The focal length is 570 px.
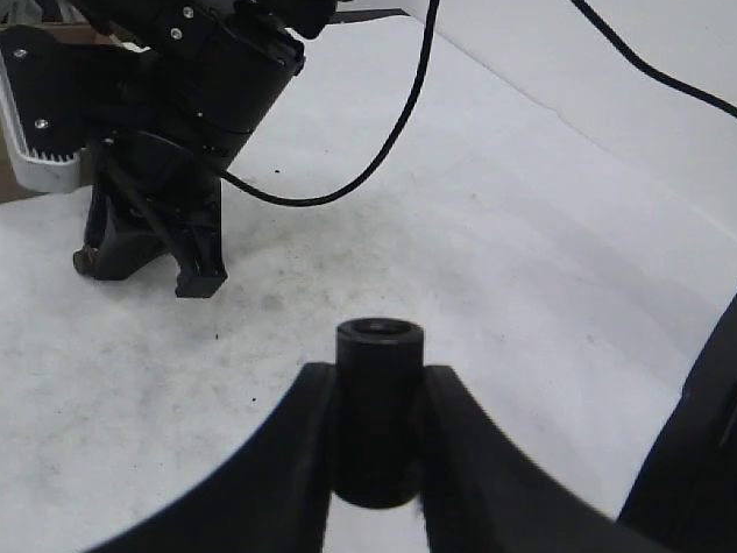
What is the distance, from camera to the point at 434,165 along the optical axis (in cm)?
60.0

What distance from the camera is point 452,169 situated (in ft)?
1.995

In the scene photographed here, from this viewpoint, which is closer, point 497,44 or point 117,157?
point 117,157

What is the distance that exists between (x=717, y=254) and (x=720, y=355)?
0.187m

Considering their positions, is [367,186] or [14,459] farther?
[367,186]

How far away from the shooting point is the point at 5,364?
31.2cm

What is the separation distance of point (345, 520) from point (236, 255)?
199 millimetres

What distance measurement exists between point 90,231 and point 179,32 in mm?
142

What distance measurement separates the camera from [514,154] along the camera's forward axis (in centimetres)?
67.9

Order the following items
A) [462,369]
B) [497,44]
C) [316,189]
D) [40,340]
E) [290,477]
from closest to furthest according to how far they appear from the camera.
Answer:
[290,477], [40,340], [462,369], [316,189], [497,44]

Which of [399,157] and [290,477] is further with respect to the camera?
[399,157]

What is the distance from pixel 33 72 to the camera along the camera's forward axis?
0.243m

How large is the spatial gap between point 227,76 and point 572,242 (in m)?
0.422

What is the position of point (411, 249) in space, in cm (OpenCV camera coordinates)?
(3.7, -2.3, 49.2)

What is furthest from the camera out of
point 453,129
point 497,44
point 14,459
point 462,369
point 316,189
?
point 497,44

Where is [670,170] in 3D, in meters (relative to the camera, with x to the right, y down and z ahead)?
(0.382, -0.135, 0.727)

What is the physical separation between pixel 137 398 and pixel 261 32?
0.673 ft

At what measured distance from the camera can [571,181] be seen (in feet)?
2.224

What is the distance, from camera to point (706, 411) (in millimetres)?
467

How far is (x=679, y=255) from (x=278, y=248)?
1.481ft

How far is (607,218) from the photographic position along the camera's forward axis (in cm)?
64.0

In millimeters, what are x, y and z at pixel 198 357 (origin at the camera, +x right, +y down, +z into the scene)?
(-103, 49, 353)

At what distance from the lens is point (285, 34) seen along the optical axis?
0.907ft
